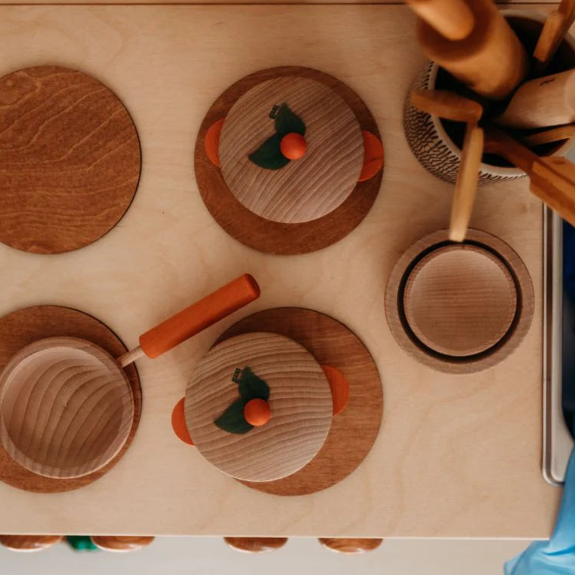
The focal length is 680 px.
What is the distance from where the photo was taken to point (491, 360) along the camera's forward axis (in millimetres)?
606

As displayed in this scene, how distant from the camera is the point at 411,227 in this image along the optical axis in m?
0.65

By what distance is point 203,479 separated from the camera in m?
0.66

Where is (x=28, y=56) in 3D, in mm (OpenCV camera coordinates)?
(-254, -226, 657)

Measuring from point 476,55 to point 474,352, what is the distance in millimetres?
277

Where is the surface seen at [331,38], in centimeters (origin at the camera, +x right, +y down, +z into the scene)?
(4, -24, 65)

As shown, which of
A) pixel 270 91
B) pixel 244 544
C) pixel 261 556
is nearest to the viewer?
pixel 270 91

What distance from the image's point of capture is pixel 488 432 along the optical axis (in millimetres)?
657

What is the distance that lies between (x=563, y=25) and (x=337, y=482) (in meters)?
0.44

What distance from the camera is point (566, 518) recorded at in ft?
2.13

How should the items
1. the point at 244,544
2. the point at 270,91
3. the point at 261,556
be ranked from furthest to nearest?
1. the point at 261,556
2. the point at 244,544
3. the point at 270,91

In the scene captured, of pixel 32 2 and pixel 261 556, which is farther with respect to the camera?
pixel 261 556

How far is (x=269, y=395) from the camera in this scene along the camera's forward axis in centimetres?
58

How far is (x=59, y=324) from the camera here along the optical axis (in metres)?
0.65

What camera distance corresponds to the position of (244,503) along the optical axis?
0.66 m

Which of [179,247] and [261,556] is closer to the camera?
[179,247]

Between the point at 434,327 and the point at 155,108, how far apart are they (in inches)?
13.3

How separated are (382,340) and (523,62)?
0.28 meters

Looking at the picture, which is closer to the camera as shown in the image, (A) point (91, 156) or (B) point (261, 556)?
(A) point (91, 156)

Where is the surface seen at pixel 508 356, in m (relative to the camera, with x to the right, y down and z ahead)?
(0.20, 0.06, 0.61)

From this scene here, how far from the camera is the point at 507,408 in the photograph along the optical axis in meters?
0.66

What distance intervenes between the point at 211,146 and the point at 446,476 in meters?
0.38

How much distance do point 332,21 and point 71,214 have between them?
0.31 metres
